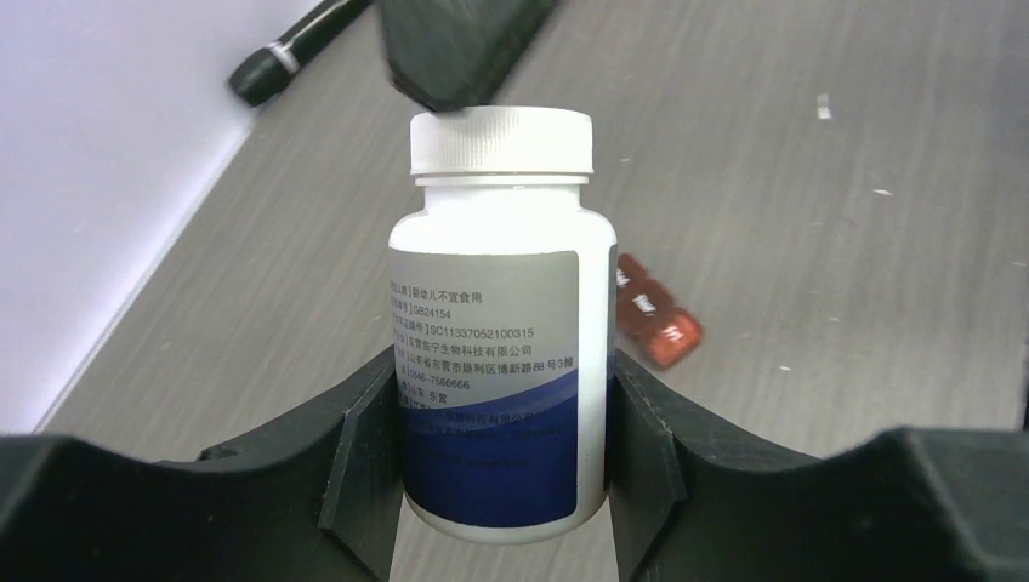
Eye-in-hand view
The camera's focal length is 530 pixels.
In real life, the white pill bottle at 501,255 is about 8.6 centimetres long.
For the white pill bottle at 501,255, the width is 4.5 centimetres.
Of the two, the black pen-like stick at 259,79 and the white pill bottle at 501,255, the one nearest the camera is the white pill bottle.
